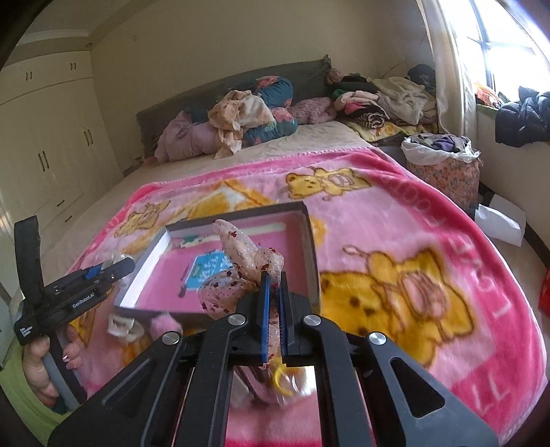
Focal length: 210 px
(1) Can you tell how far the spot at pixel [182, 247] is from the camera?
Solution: 407 mm
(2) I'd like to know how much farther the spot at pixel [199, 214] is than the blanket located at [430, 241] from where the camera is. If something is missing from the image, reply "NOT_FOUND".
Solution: 260 mm
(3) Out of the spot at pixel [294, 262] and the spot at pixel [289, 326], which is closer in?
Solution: the spot at pixel [289, 326]
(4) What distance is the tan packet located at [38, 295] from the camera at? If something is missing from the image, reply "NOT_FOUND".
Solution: NOT_FOUND
